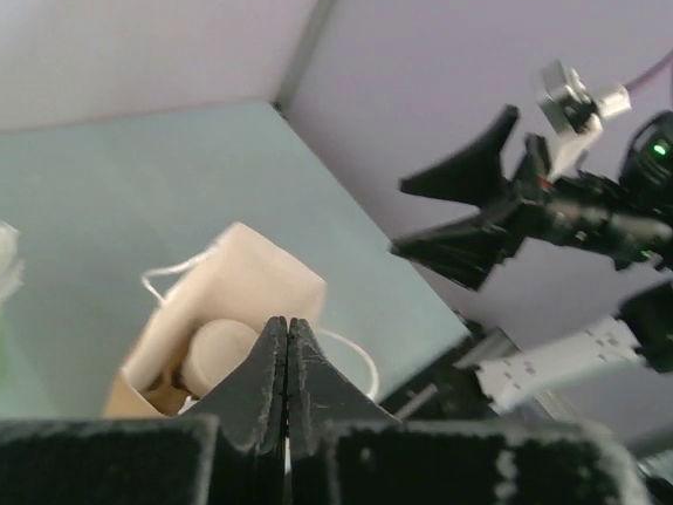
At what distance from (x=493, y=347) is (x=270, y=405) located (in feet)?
3.249

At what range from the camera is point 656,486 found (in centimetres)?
85.7

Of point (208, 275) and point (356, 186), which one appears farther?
point (356, 186)

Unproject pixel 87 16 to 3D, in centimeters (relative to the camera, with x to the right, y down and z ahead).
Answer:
(-38.6, -36.4, 75.0)

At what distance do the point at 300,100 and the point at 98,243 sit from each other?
646mm

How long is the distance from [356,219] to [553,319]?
42.1cm

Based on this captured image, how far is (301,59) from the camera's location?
45.70 inches

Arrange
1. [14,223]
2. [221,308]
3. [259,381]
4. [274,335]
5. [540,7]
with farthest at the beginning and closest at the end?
[540,7]
[14,223]
[221,308]
[274,335]
[259,381]

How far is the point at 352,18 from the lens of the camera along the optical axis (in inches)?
41.38

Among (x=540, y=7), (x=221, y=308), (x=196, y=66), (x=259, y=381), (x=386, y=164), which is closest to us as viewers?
(x=259, y=381)

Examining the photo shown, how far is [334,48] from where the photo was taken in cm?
110.4

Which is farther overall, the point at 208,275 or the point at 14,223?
the point at 14,223

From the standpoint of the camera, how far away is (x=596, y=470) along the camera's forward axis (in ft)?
0.107

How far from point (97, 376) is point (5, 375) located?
10.7 cm

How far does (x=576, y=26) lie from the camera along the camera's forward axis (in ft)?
2.622

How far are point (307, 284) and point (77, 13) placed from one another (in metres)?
0.571

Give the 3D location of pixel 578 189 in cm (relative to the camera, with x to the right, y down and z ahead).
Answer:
(18.7, -4.9, 40.9)

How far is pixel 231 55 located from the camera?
3.358 ft

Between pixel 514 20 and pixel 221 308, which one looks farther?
pixel 514 20

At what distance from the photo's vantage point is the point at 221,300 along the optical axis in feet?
1.964

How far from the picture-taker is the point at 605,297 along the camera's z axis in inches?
34.89

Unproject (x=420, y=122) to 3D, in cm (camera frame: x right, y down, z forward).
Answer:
(16.4, -25.7, 102.0)

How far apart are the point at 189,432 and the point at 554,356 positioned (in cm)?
72.5
